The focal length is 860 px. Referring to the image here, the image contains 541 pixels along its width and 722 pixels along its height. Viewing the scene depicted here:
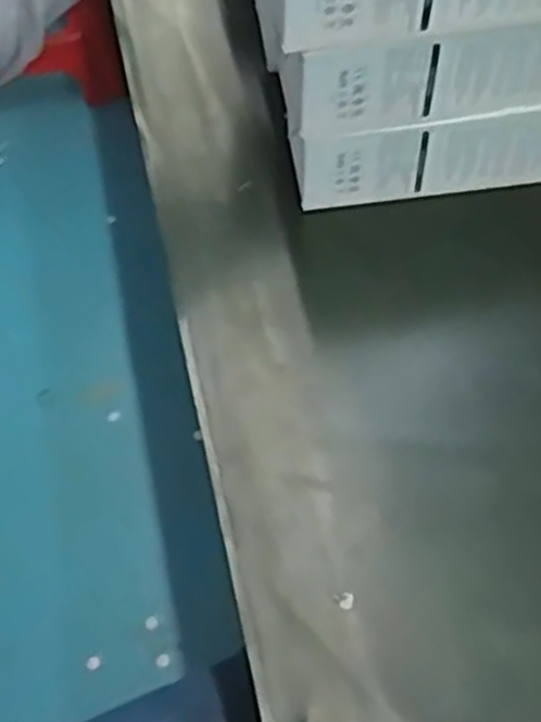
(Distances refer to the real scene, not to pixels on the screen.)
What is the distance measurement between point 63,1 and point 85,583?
89.9 centimetres

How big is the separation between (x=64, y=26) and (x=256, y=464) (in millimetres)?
1209

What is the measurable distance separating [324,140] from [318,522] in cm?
19.9

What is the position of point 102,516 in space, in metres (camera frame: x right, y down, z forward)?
(-0.220, 0.203, 1.175)

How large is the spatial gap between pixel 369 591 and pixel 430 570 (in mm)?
30

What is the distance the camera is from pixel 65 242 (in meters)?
1.362

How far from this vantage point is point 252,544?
406mm

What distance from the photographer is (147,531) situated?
3.825 feet

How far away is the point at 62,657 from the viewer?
3.596ft

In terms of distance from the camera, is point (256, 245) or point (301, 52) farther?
point (256, 245)

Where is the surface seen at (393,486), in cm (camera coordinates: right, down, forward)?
(6.0, 6.1, 42.2)

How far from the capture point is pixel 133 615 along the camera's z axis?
111.4cm

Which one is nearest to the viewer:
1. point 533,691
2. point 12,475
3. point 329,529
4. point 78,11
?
point 533,691

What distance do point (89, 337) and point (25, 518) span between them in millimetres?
272

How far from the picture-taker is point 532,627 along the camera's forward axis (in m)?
0.380

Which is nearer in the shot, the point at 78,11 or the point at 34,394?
the point at 34,394

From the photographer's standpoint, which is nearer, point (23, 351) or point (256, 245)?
point (256, 245)

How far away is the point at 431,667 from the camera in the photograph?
0.379 metres

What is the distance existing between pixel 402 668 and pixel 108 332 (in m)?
0.980

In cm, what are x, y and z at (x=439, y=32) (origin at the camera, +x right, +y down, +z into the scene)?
(8.2, -15.9, 40.0)

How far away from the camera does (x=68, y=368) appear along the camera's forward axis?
4.158 feet

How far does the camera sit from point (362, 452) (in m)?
0.431

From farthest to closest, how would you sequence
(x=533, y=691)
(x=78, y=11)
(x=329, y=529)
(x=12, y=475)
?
(x=78, y=11), (x=12, y=475), (x=329, y=529), (x=533, y=691)
